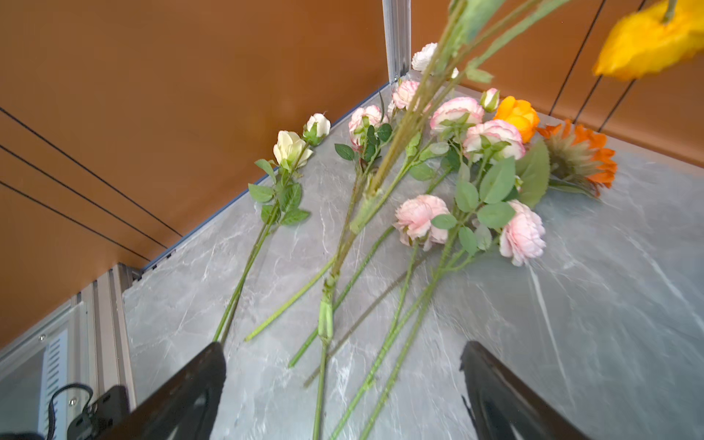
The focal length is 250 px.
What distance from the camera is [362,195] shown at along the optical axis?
41.3 cm

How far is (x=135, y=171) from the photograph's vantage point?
40.3cm

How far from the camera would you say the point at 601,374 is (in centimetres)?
23.3

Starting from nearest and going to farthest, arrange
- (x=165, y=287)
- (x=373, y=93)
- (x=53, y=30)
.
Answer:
(x=53, y=30)
(x=165, y=287)
(x=373, y=93)

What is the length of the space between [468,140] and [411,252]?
0.17 meters

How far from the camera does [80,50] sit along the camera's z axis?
11.86 inches

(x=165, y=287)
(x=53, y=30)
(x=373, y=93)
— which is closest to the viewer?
(x=53, y=30)

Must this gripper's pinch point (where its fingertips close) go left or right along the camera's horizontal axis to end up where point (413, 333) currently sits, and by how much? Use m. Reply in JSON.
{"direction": "right", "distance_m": 0.081}

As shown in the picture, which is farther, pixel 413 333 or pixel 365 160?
pixel 365 160

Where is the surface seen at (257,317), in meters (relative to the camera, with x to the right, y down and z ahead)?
(-0.119, 0.136, 0.342)

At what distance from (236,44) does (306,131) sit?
170 mm

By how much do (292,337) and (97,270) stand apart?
16.04 inches

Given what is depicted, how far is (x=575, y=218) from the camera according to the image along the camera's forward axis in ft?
1.03

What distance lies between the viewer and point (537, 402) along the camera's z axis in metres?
0.06

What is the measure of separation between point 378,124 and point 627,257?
1.166 feet

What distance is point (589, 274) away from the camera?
278 mm

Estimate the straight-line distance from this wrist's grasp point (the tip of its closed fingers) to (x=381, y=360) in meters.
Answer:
0.22

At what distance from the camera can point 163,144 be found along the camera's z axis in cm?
40.7

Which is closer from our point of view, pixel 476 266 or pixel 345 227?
pixel 476 266

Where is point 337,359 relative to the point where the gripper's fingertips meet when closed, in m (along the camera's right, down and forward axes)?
(-0.006, 0.112, 0.196)

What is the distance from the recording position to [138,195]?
0.42 meters

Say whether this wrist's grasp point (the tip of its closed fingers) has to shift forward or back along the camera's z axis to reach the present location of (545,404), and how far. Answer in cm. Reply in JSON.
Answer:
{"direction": "back", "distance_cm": 3.2}

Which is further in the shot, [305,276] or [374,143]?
[374,143]

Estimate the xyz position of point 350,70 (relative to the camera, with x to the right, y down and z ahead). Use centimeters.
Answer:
(1.5, -29.4, 55.0)

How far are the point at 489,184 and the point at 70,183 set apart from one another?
57.8cm

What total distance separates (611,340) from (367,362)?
244 mm

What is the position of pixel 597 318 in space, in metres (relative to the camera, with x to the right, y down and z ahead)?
(0.263, 0.103, 0.256)
